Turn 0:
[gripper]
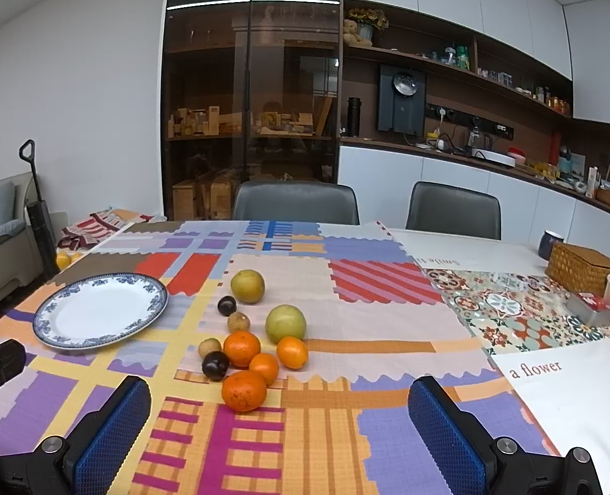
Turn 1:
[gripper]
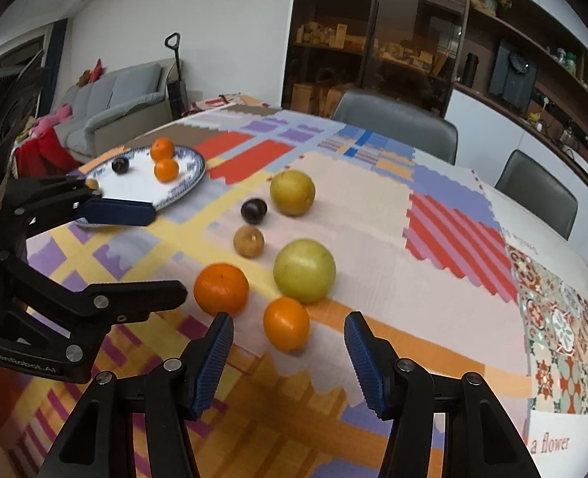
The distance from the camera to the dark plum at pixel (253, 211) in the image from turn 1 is 24 centimetres.
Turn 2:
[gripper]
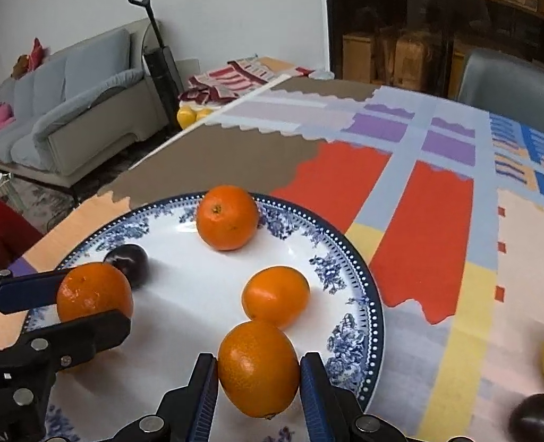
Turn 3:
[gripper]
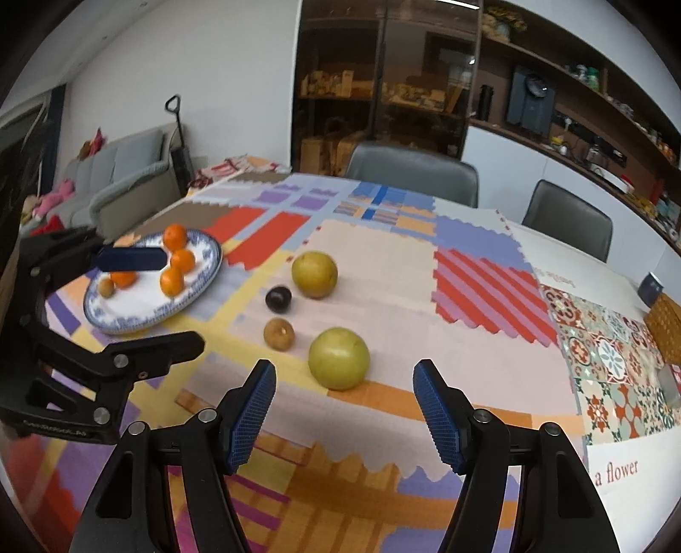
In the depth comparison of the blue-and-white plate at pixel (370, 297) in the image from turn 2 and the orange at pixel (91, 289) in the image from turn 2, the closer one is the orange.
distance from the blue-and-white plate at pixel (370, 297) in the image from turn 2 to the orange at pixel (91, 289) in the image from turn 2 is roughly 14 centimetres
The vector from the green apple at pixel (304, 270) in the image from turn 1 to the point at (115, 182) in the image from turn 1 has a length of 32 centimetres.
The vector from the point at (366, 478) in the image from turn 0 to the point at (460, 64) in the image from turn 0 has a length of 189 centimetres.
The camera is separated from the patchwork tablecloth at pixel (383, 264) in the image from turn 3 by 35 centimetres.
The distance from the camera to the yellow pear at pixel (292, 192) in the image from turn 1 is 25 centimetres.
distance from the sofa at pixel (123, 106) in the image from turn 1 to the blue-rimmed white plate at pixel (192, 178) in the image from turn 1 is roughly 180 centimetres
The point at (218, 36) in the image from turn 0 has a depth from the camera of 123 centimetres.
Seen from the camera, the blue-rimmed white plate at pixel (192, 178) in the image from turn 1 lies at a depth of 29 centimetres.
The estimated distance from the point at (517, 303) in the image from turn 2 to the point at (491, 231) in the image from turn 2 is 7 centimetres.
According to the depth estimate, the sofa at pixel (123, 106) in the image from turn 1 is 133 centimetres from the camera.
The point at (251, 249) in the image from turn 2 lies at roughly 21 centimetres from the camera.
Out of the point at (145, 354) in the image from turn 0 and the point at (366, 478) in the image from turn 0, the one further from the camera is the point at (145, 354) in the image from turn 0.
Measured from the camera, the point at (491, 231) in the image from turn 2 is 22 centimetres away.
